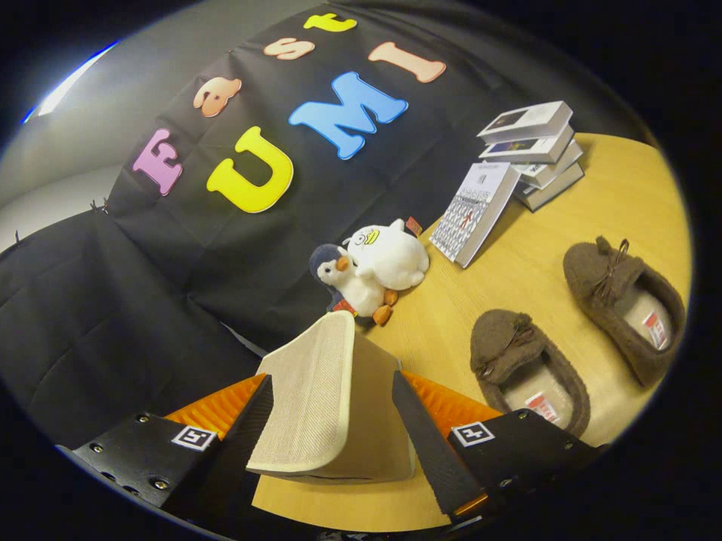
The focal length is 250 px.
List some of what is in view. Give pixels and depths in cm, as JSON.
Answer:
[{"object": "dark-headed penguin", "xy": [352, 285], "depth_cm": 54.8}, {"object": "light wooden desk", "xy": [521, 285], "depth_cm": 32.2}]

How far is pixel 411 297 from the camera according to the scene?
21.28 inches

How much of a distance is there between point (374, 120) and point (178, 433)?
0.936 m

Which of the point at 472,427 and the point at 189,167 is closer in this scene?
the point at 472,427

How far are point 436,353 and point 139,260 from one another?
3.872ft

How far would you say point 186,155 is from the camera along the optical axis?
718 mm

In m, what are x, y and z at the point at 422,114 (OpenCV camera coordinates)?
(0.235, -0.626, 0.681)

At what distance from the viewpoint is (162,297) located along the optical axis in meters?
0.762

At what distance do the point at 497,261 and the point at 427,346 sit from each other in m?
0.215

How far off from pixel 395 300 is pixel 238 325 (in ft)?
2.546

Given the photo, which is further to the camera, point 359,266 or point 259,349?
point 259,349

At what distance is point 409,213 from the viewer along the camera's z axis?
826mm

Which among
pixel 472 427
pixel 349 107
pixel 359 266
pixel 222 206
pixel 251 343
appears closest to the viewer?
pixel 472 427

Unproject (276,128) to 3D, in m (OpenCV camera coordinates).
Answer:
(-0.283, -0.592, 0.711)

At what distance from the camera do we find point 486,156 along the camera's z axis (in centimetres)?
48.6

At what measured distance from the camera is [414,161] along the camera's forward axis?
757mm

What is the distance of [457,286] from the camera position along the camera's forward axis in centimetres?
44.7

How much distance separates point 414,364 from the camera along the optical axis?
383 millimetres
